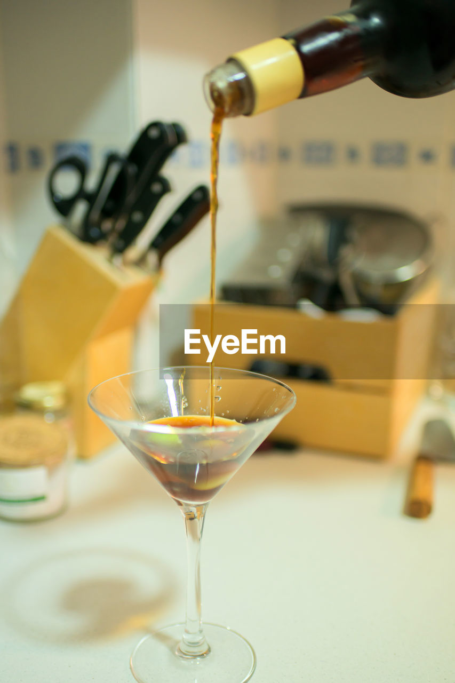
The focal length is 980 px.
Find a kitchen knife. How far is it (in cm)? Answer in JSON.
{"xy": [141, 168], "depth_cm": 99.9}
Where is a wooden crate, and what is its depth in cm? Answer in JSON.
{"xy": [351, 365], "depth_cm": 107.3}
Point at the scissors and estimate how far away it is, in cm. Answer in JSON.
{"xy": [93, 196], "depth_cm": 101.5}
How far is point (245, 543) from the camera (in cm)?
91.1
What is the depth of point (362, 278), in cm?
116.3
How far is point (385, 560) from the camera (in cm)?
88.9
